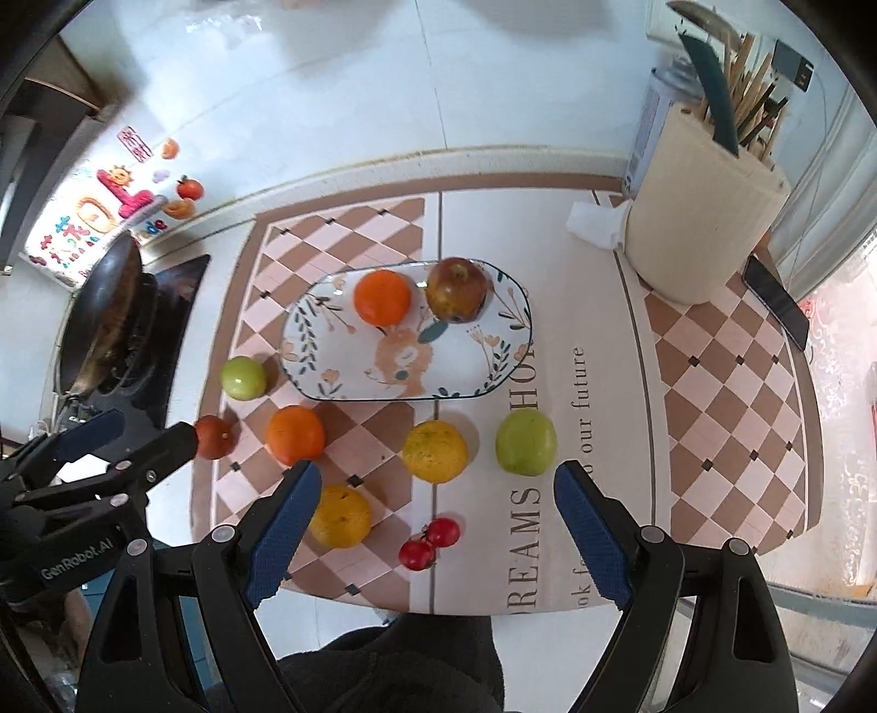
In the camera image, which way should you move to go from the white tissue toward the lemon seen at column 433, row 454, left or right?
Left
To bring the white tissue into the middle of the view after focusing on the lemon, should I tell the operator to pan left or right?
Right
